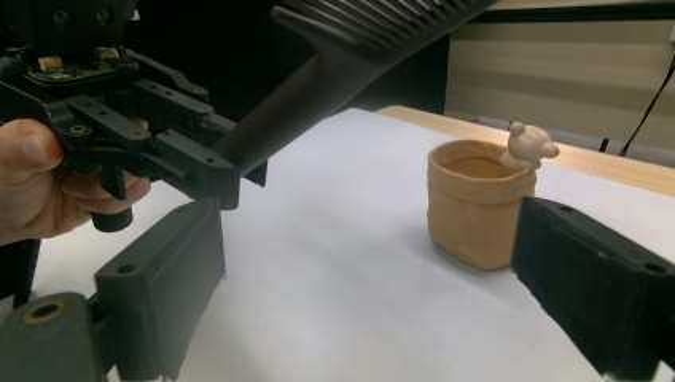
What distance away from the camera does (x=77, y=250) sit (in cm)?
36.8

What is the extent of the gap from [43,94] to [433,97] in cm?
128.8

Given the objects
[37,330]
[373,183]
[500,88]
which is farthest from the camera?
[500,88]

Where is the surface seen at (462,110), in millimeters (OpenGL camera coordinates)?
(626, 396, -1721)

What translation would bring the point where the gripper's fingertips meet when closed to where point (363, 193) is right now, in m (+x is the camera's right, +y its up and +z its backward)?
(0.021, 0.003, -0.274)

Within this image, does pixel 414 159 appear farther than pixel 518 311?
Yes

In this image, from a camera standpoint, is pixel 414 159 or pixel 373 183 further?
pixel 414 159

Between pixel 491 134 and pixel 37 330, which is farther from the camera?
pixel 491 134

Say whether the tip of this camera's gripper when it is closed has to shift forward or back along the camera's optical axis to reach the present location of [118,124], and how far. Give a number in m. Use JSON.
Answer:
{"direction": "forward", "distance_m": 0.034}

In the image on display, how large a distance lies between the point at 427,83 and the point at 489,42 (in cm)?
45.6

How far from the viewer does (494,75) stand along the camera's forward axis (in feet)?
4.96

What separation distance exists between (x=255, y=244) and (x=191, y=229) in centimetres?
27.1

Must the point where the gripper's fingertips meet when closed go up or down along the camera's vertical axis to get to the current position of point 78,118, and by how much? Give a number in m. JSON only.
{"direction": "up", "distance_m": 0.038}

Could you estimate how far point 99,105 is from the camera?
0.508 ft

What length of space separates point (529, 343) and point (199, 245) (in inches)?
8.53

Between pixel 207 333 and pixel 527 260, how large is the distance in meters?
0.23

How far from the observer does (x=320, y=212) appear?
0.36 m

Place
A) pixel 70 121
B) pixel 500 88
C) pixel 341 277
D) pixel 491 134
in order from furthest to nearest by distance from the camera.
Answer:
pixel 500 88, pixel 491 134, pixel 341 277, pixel 70 121

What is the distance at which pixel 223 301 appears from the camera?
275 mm

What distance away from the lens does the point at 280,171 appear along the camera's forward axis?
1.518 feet

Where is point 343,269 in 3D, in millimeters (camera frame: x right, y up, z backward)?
(5, -66, -288)

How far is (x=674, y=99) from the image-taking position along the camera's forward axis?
1.09m

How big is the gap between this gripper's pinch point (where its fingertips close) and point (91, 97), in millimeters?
139

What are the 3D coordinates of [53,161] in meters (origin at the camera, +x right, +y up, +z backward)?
(-0.117, 0.012, -0.142)

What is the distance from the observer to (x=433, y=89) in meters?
1.29

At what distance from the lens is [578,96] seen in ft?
4.23

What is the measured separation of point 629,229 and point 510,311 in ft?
0.46
